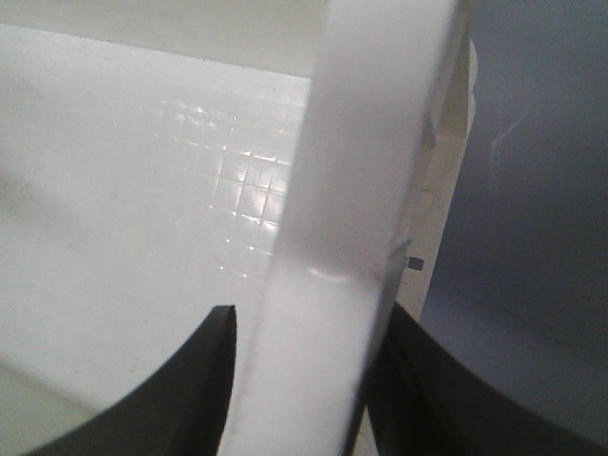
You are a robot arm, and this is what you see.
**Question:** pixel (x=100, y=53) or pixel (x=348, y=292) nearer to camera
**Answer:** Pixel (x=348, y=292).

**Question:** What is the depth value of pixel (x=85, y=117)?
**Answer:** 343 mm.

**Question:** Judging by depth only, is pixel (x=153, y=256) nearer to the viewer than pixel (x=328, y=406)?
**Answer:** No.

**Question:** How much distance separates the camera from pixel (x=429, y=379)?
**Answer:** 89 mm.

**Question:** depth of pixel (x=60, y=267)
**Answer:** 362 mm.

